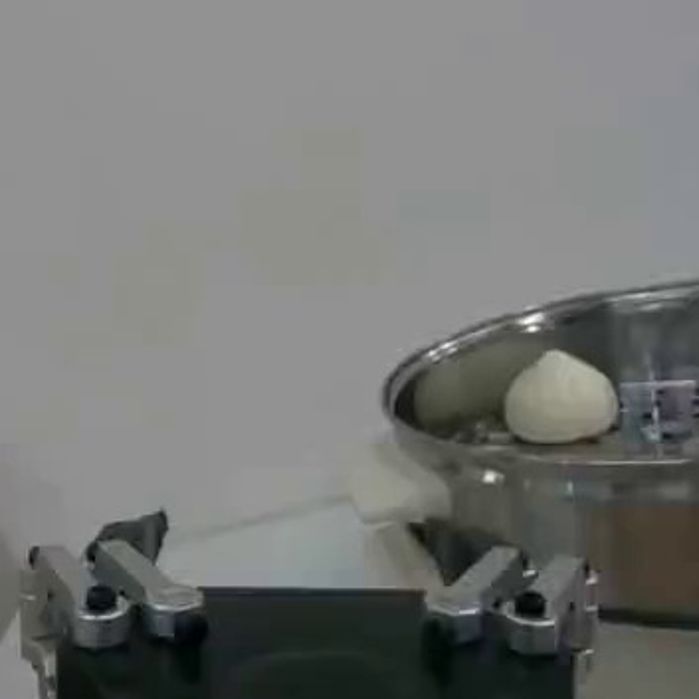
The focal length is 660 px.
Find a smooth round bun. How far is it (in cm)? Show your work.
Position in the image: (561, 395)
Opposite edges: (561, 351), (561, 442)
Size in pixels = 442 - 351 = 91 px
Physical size: about 6.3 cm
Distance from the camera = focal length * physical size / size in pixels = 660 * 6.3 / 91 = 45.7 cm
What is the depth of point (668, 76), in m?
0.667
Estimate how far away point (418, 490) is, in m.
0.323
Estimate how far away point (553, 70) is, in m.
0.665
